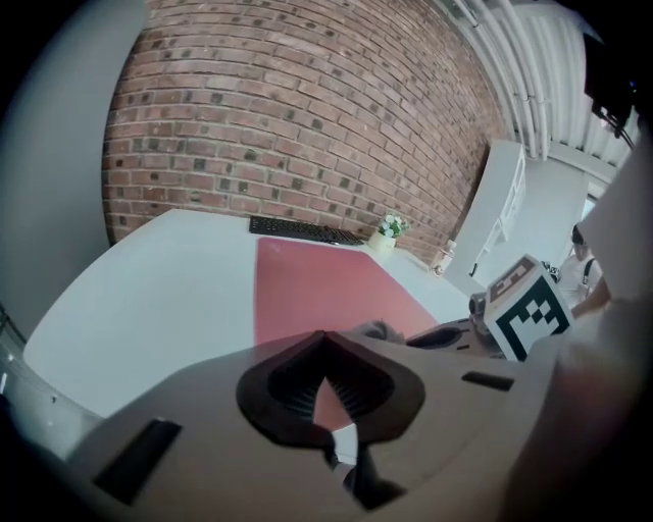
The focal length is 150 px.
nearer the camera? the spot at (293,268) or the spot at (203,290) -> The spot at (203,290)
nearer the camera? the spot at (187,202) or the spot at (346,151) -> The spot at (187,202)
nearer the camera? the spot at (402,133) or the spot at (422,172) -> The spot at (402,133)
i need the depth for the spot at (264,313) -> Around 20.9 cm
